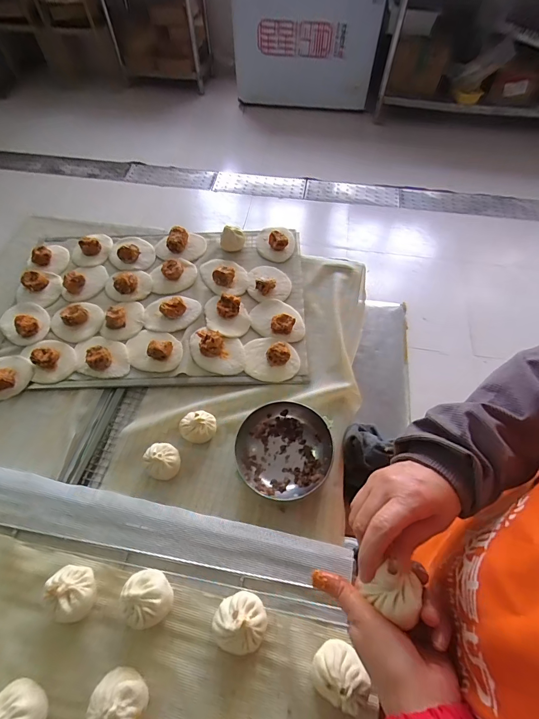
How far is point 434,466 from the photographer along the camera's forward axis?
323 mm

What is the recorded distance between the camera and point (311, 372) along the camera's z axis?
65.2cm

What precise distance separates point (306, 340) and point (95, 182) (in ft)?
7.713

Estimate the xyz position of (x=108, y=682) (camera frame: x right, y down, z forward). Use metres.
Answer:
(-0.164, 0.328, 0.359)

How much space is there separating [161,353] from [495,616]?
0.559 m

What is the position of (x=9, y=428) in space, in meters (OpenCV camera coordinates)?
(-0.441, 0.116, 0.599)

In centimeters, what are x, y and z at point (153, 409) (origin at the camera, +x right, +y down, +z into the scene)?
(-20.2, 8.8, 61.7)

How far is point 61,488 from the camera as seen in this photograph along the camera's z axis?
1.595ft

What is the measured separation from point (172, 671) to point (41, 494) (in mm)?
274

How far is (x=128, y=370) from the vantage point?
2.110ft

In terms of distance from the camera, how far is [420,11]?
195.7 cm

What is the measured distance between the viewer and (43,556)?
1.426 ft

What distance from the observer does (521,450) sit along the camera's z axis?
31.7 cm

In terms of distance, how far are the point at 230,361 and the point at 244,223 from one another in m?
1.981

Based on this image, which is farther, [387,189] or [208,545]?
[387,189]

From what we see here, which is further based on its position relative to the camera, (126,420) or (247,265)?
(247,265)

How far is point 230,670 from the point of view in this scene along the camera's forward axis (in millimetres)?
380

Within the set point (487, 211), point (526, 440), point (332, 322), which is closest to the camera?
point (526, 440)

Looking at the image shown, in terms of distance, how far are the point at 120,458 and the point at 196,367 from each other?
7.68 inches

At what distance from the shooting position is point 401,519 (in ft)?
0.937

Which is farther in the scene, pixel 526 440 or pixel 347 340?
pixel 347 340

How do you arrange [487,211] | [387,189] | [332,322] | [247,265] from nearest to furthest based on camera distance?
[332,322] < [247,265] < [487,211] < [387,189]

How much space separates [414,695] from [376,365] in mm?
529
